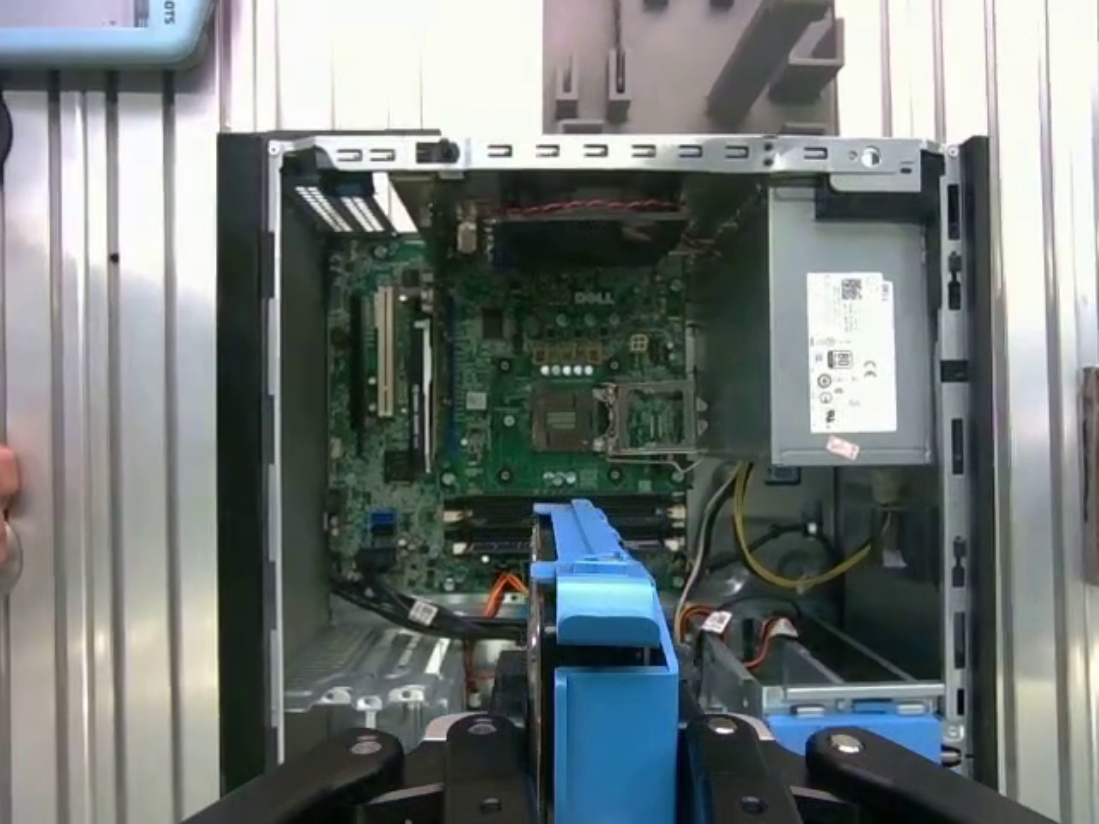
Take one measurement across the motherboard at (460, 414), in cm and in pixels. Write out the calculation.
Physical size ~ 24.9 cm
Opposite edges: (331, 413), (696, 416)
Size in pixels = sqrt((696 - 331)**2 + (416 - 413)**2) = 365 px
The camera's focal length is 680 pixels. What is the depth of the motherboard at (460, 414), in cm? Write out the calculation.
Distance = focal length * physical size / size in pixels = 680 * 24.9 / 365 = 46.4 cm
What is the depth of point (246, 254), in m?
0.311
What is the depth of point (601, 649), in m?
0.119
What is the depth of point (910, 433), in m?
0.330
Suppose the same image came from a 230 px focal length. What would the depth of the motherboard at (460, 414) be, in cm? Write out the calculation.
Distance = focal length * physical size / size in pixels = 230 * 24.9 / 365 = 15.7 cm
